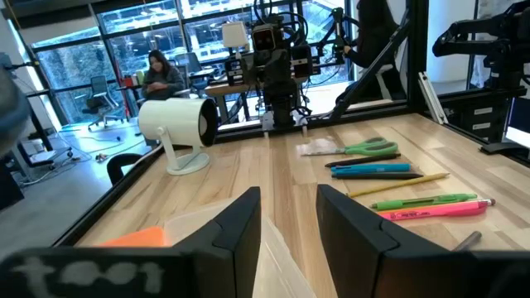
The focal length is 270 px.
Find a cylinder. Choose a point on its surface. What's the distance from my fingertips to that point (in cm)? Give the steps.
Where the fingertips would meet: at (291, 198), depth ≈ 11.0 cm
Cylinder: at (177, 124), depth ≈ 56.0 cm
Forward = object depth - fingertip depth = 56.0 - 11.0 = 45.0 cm
Right of the fingertips ≈ -19.7 cm
Down from the fingertips ≈ -7.6 cm
Distance = √(forward² + right² + down²) = √(45.0² + (-19.7)² + (-7.6)²) = 49.7 cm
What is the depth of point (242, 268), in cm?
6.4
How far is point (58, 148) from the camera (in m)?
3.785
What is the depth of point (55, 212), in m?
2.348
